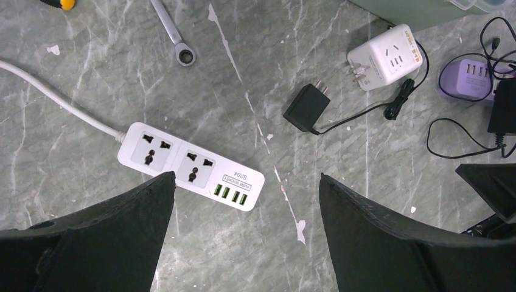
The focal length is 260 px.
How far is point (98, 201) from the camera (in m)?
0.298
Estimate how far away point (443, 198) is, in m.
0.395
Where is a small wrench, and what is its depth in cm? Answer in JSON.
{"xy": [185, 55], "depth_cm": 30.9}
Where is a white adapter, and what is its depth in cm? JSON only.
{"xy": [386, 58], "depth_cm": 30.1}
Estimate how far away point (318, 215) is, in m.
0.354
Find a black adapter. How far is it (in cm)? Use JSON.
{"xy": [306, 107], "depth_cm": 31.8}
